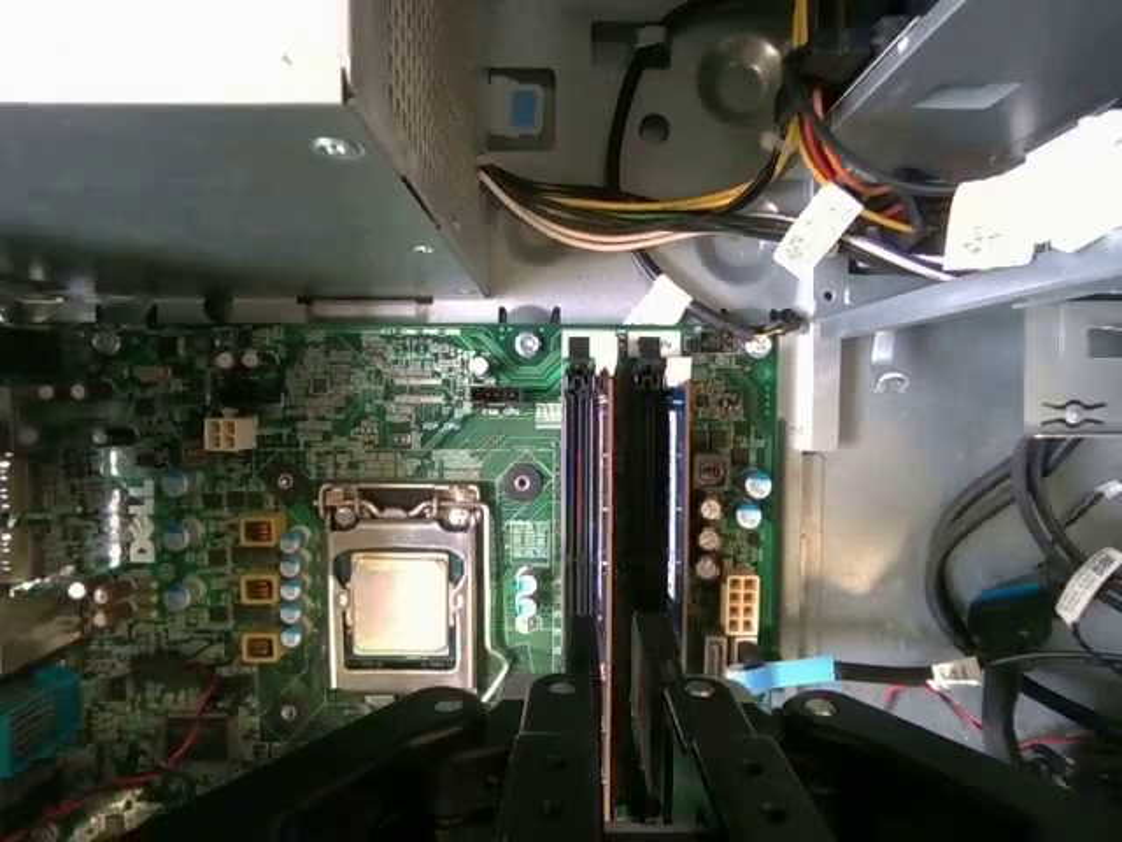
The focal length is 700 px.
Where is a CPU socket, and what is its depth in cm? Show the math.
Pixel: (407, 544)
Endpoints: (328, 589), (482, 589)
Span in pixels = 482 - 328 = 154 px
True span ≈ 4.8 cm
Depth = focal length · true span / span in pixels = 700 · 4.8 / 154 = 21.8 cm
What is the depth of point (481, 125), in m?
0.202
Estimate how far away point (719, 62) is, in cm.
22.3
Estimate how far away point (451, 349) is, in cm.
21.7
